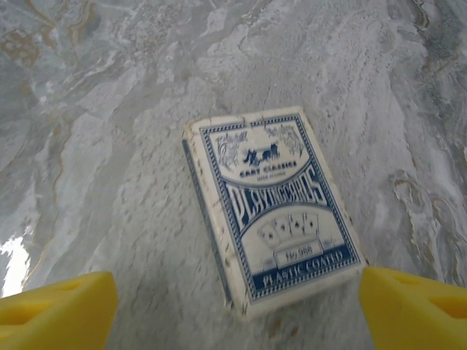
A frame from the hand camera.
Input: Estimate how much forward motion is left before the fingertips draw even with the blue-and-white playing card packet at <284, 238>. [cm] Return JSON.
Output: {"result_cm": 3.2}
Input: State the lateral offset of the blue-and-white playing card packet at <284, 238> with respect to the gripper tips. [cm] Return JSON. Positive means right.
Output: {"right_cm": 2.1}
